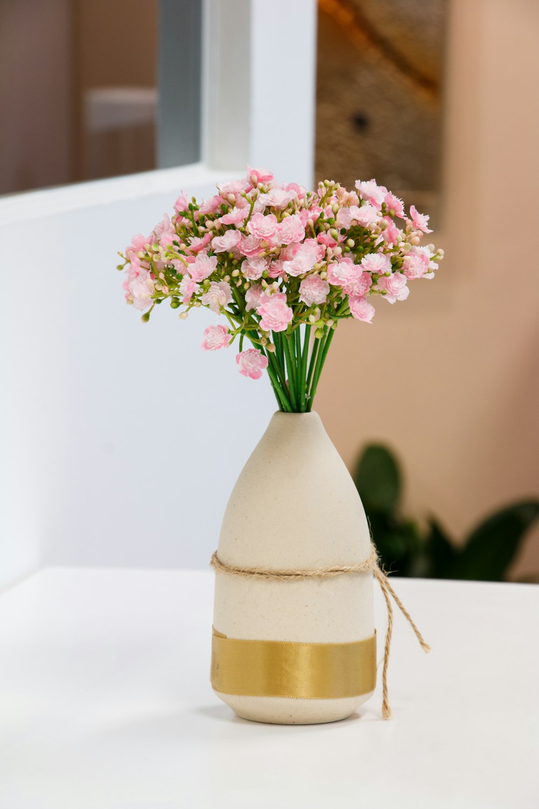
i need the depth for the bouquet of pink flowers
Give it in centimeters.
around 86.5 cm
Please estimate how far the bouquet of pink flowers at (280, 269) lies from the spot at pixel (86, 630). Give it in centimeters.
around 40.0 cm
What's the camera depth reading for the white ceramic vase at (293, 536)? Give it in centimeters.
around 90.7 cm
Measure the twine tail at (388, 632) to the white ceramic vase at (293, 536), straight line. Give it in centimeters.
around 10.9 cm
